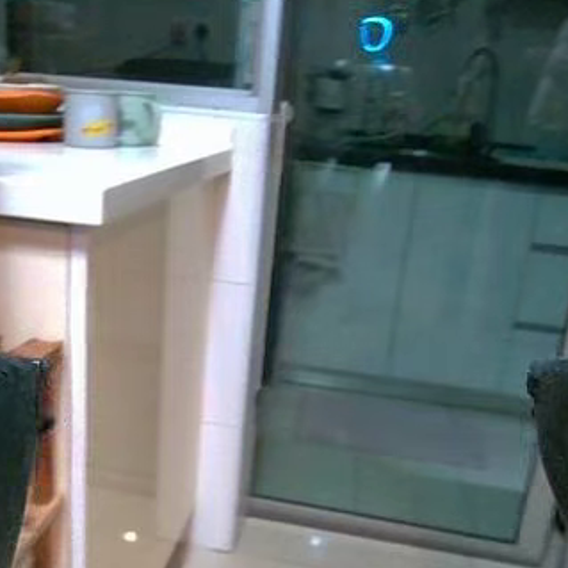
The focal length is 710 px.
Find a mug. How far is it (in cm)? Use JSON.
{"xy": [89, 109], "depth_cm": 98.1}
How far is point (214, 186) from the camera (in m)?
1.085
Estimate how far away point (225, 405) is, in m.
1.210
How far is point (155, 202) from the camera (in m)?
0.823
